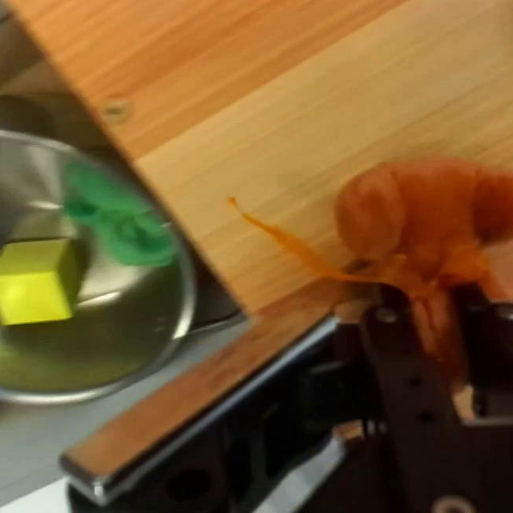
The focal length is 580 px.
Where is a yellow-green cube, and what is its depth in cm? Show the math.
Pixel: (32, 276)
Edge pixels: (29, 240), (36, 322)
Span in pixels = sqrt((36 - 29)**2 + (322 - 240)**2) = 82 px
Actual span ~ 3.9 cm
Depth = focal length * actual span / span in pixels = 580 * 3.9 / 82 = 27.6 cm
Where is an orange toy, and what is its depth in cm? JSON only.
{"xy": [423, 209], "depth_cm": 15.7}
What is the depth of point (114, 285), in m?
0.283
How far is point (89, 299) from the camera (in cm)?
28.3
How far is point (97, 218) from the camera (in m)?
0.246
